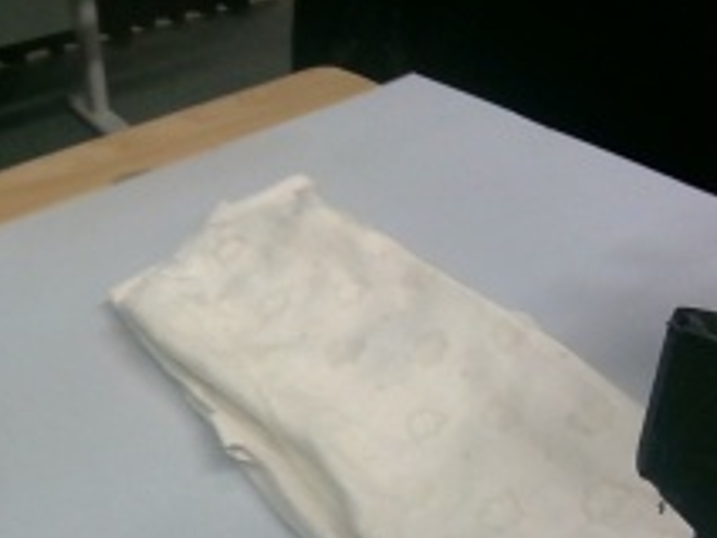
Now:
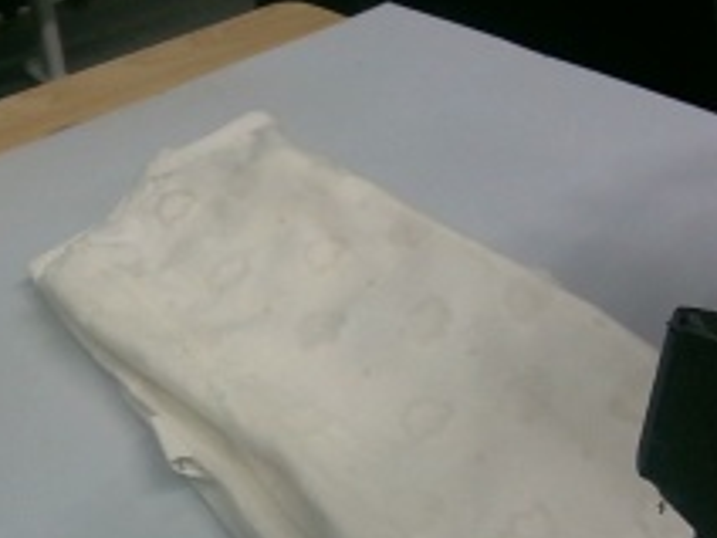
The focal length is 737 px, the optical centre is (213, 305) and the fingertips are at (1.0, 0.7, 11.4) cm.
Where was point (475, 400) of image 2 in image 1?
[464, 412]
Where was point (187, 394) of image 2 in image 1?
[240, 397]
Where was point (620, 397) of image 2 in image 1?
[576, 413]
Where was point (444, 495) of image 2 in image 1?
[437, 481]
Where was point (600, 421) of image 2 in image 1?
[559, 431]
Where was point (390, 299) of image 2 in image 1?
[401, 331]
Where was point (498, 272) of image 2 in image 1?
[487, 313]
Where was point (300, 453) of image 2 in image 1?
[326, 445]
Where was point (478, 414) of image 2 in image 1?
[466, 422]
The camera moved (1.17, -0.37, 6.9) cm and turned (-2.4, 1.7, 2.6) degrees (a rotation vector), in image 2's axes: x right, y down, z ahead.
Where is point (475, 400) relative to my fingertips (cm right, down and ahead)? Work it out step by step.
Same point in image 1: (464, 412)
Lens distortion: small
With the camera's turn undone = (464, 412) rotated by (2.4, -1.7, -2.6) degrees = (443, 369)
Disparity in x = 443 − 475 = -32 px
Pixels from centre = 443 − 213 = 230 px
Depth = (focal length × move right − pixels from centre × move ahead) / disparity = (737 × 1.17 − 230 × 6.9) / (-32) = (862.29 − 1587) / (-32) = -724.71 / (-32) = 22.6 cm
Right of the camera = (x − centre x) × depth / focal length = (475 − 213) × 22.6 / 737 = 8.0 cm
Down from the camera = (y − centre y) × depth / focal length = (400 − 305) × 22.6 / 737 = 2.9 cm
Offset = (right, down, depth) − fingertips = (8.0, 2.9, 22.6) − (1.0, 0.7, 11.4) = (7.0, 2.2, 11.2) cm
Is that point where the fingertips would close? no
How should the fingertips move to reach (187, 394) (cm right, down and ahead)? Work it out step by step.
Same point in image 1: (240, 397)
Lens distortion: small
With the camera's turn undone = (240, 397) rotated by (2.4, -1.7, -2.6) degrees = (221, 365)
Disparity in x = 221 − 187 = 34 px
Pixels from centre = 221 − 213 = 8 px
Depth = (focal length × move right − pixels from centre × move ahead) / disparity = (737 × 1.17 − 8 × 6.9) / 34 = (862.29 − 55.2) / 34 = 807.09 / 34 = 23.7 cm
Right of the camera = (x − centre x) × depth / focal length = (187 − 213) × 23.7 / 737 = -0.8 cm
Down from the camera = (y − centre y) × depth / focal length = (394 − 305) × 23.7 / 737 = 2.9 cm
Offset = (right, down, depth) − fingertips = (-0.8, 2.9, 23.7) − (1.0, 0.7, 11.4) = (-1.8, 2.2, 12.3) cm
Is that point where the fingertips would close? no
